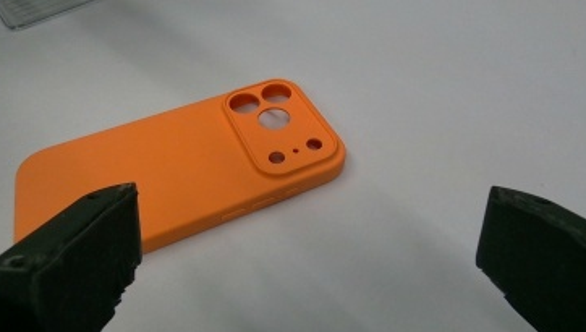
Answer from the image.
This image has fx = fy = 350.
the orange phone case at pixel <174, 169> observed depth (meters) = 0.16
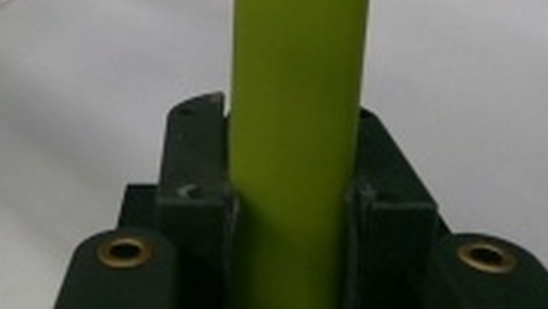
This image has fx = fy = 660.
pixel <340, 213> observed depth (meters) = 0.08
